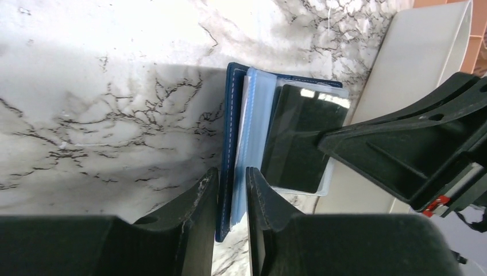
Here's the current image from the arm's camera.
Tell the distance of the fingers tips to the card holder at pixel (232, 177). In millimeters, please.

about 4 mm

